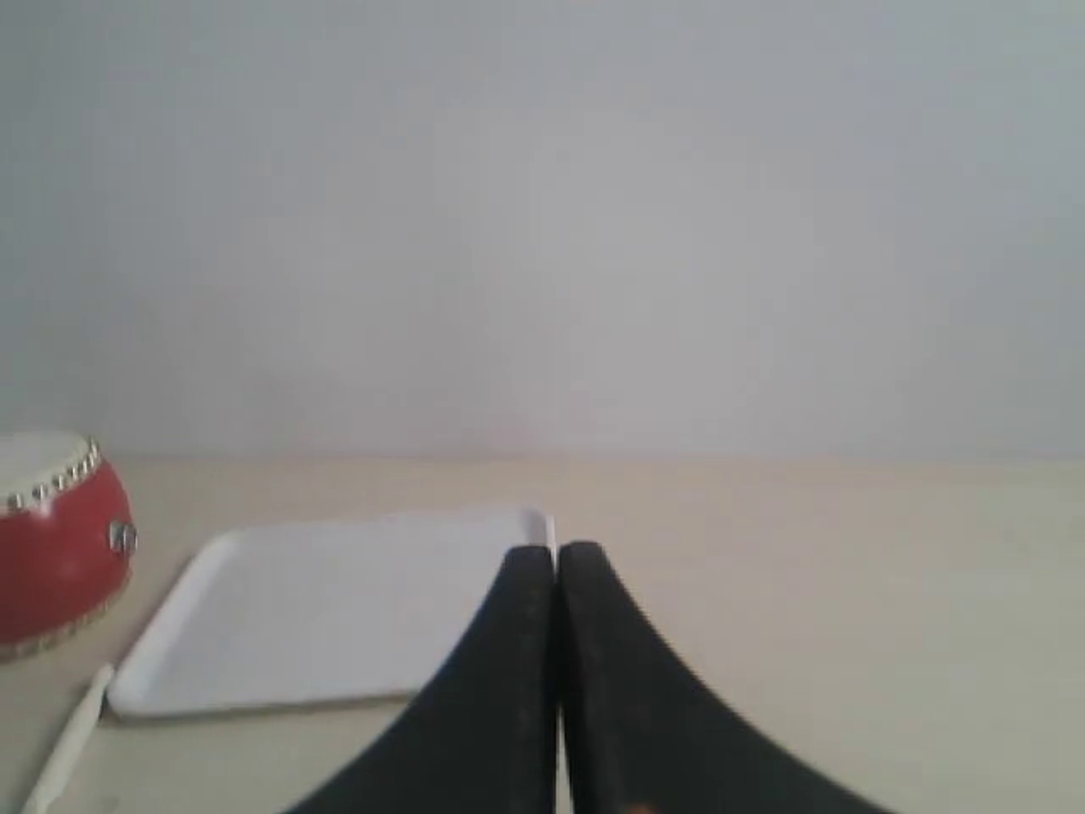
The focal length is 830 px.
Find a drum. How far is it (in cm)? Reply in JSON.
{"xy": [65, 518], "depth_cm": 53.4}
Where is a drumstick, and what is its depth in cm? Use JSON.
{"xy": [58, 770], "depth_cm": 43.5}
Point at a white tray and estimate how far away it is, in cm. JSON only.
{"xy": [299, 611], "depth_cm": 55.6}
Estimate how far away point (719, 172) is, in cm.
63.3
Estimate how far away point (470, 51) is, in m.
0.631
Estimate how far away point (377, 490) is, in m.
0.724
